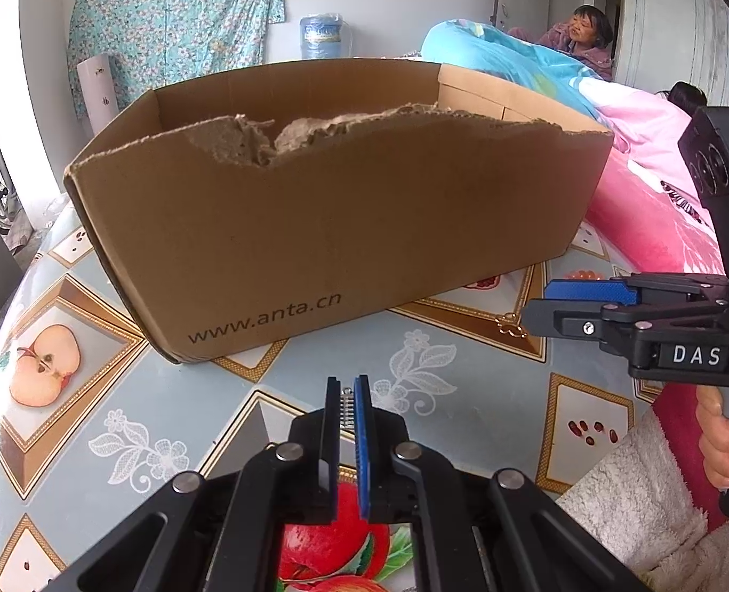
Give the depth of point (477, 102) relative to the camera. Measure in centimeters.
25.9 cm.
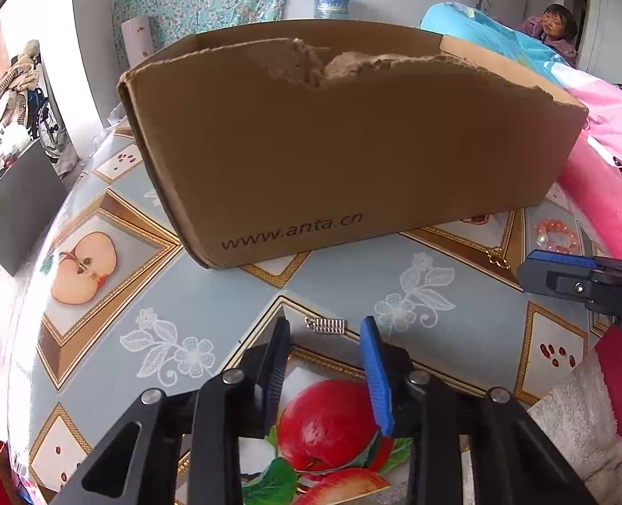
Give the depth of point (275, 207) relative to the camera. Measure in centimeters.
12.1 cm.
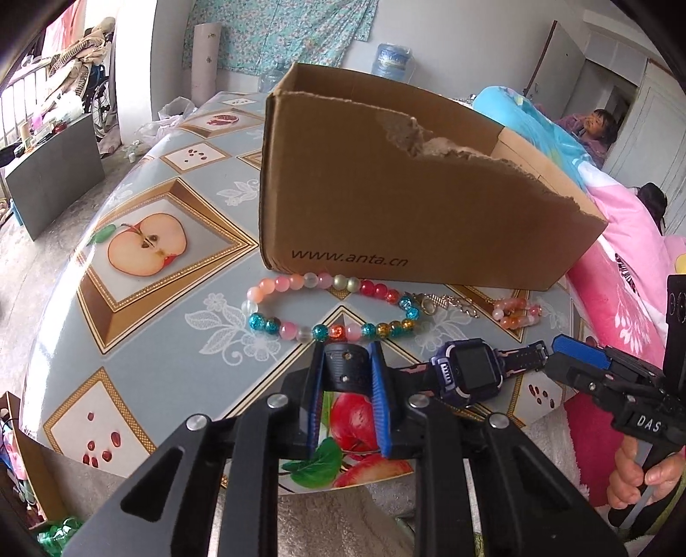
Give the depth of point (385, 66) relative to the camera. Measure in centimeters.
131.9 cm.
